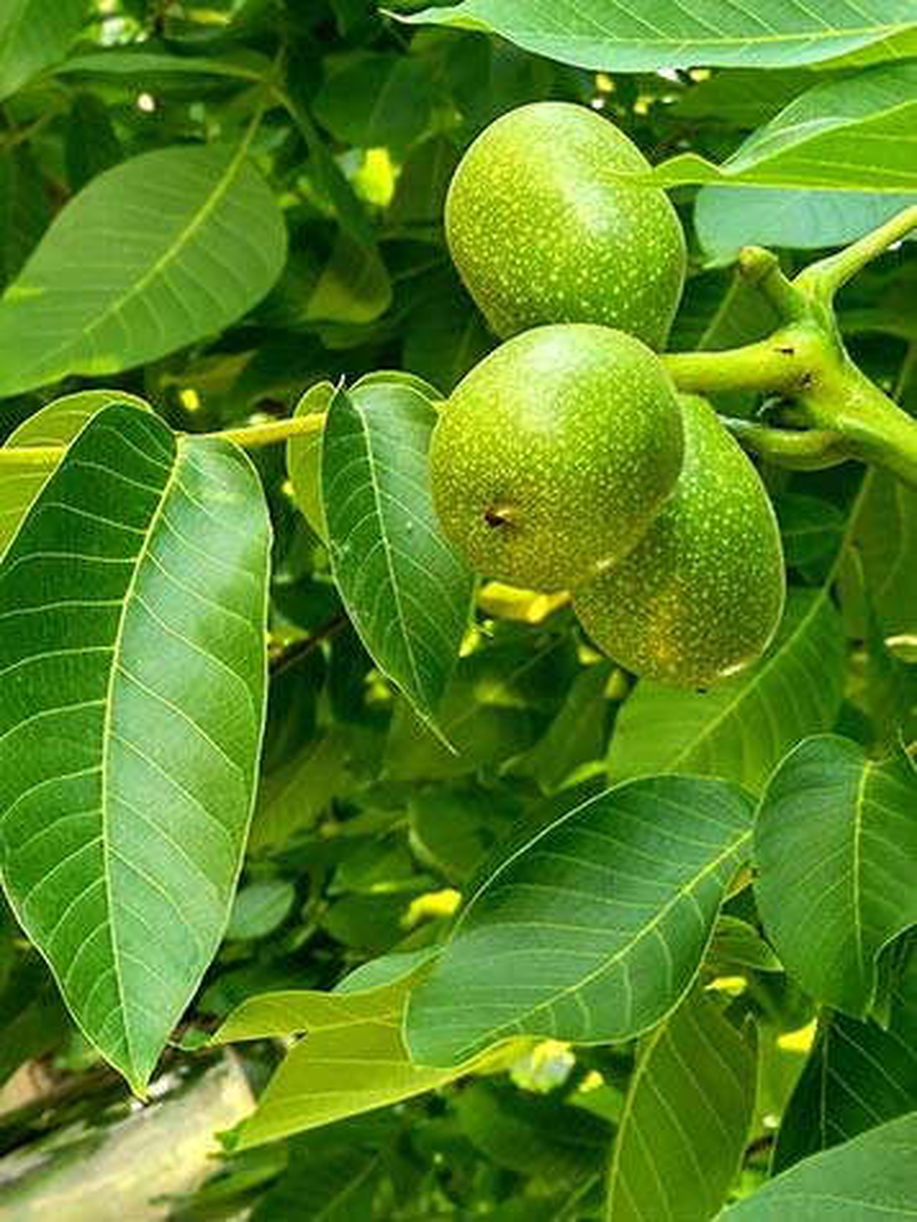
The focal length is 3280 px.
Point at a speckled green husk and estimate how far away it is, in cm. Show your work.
Position in the image: (694, 571)
Opposite edges: (658, 681), (735, 442)
Apparent size = √((735 − 658)² + (681 − 442)²) = 251 px
True size ≈ 4.3 cm
Depth = focal length × true size / apparent size = 3280 × 4.3 / 251 = 56.2 cm
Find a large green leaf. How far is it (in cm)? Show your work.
Position in the image: (586, 922)
Opposite edges: (412, 1056), (748, 799)
Apparent size = √((748 − 412)² + (1056 − 799)²) = 423 px
True size ≈ 7.6 cm
Depth = focal length × true size / apparent size = 3280 × 7.6 / 423 = 58.9 cm
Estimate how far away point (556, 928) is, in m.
0.59
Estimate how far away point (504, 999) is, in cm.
56.8
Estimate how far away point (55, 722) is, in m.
0.53
